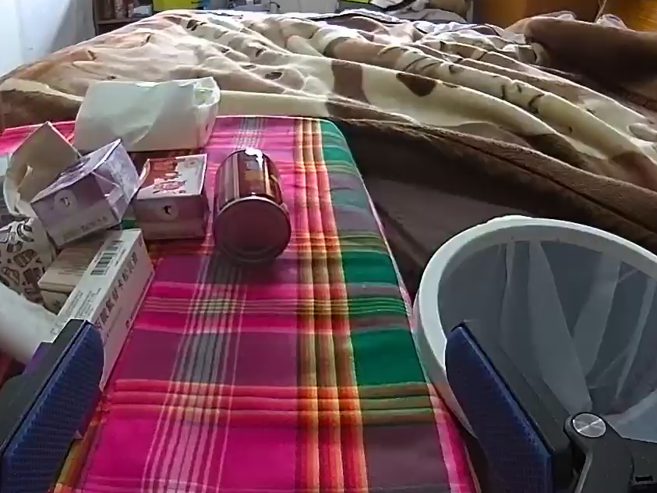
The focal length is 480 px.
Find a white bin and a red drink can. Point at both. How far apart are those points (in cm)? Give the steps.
White bin: pixel (620, 335), depth ≈ 31.5 cm
Red drink can: pixel (252, 219), depth ≈ 30.6 cm
Offset across the image ≈ 32.5 cm
Depth offset = 31.5 - 30.6 = 0.9 cm
Distance = sqrt(offset across the image^2 + depth offset^2) = sqrt(32.5^2 + 0.9^2) = 32.5 cm
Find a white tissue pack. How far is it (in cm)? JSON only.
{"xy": [170, 113], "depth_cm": 46.4}
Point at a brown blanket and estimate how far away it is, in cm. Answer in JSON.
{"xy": [524, 152], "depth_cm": 56.8}
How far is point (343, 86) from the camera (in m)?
0.88
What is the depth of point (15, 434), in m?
0.07
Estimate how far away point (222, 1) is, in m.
2.50
